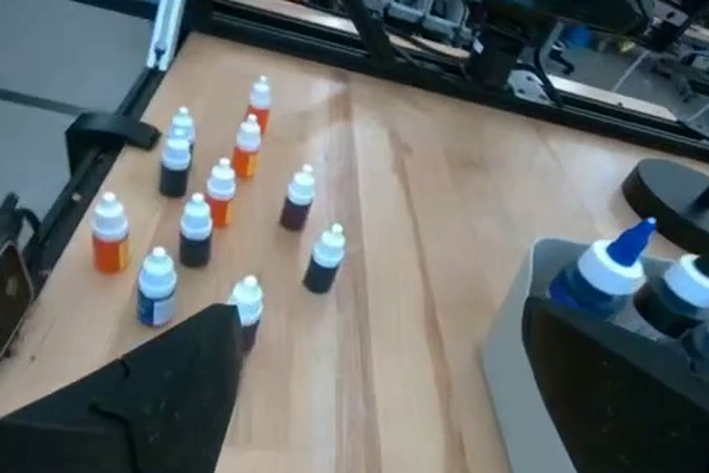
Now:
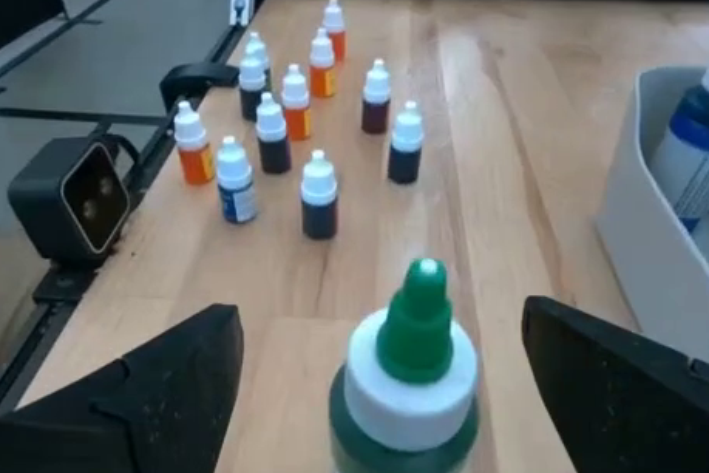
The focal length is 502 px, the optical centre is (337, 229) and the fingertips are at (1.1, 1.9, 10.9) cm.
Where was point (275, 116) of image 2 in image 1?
[204, 217]
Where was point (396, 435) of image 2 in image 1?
out of view
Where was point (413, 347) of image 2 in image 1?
out of view
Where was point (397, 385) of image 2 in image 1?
out of view
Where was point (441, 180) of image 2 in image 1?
[352, 291]
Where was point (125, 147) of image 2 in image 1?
[28, 218]
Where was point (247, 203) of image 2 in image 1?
[167, 308]
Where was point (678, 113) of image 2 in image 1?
[557, 280]
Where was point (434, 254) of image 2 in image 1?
[344, 375]
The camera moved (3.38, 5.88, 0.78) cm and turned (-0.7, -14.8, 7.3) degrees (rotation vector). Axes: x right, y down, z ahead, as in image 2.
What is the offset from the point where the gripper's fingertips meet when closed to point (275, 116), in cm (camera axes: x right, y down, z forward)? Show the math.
In image 1: (204, 217)
Lens distortion: small
Without the rotation = (204, 217) rotated by (0.7, 14.8, -7.3) degrees = (335, 220)
Shift in y = 220 − 116 = 104 px
Pixels from centre = 220 − 229 = -9 px
Depth = (focal length × move down − pixels from centre × move ahead) ÷ shift = (502 × 5.88 − (-9) × 0.78) ÷ 104 = (2951.76 − (-7.02)) ÷ 104 = 2958.78 ÷ 104 = 28.4 cm
Right of the camera = (x − centre x) × depth ÷ focal length = (275 − 337) × 28.4 ÷ 502 = -3.5 cm
Down from the camera = (y − centre y) × depth ÷ focal length = (116 − 229) × 28.4 ÷ 502 = -6.4 cm
Offset = (right, down, depth) − fingertips = (-3.5, -6.4, 28.4) − (1.1, 1.9, 10.9) = (-4.6, -8.3, 17.5) cm
If I closed now, would that point be between the fingertips? no
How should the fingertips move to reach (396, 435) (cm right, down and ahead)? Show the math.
In image 1: out of view, so can't triangulate
Estimated depth ≈ 9.7 cm
Right of the camera = (x − centre x) × depth ÷ focal length = (396 − 337) × 9.7 ÷ 502 = 1.1 cm
Down from the camera = (y − centre y) × depth ÷ focal length = (435 − 229) × 9.7 ÷ 502 = 4.0 cm
Offset = (right, down, depth) − fingertips = (1.1, 4.0, 9.7) − (1.1, 1.9, 10.9) = (0.0, 2.1, -1.2) cm
If I closed now, would that point be between the fingertips? maybe
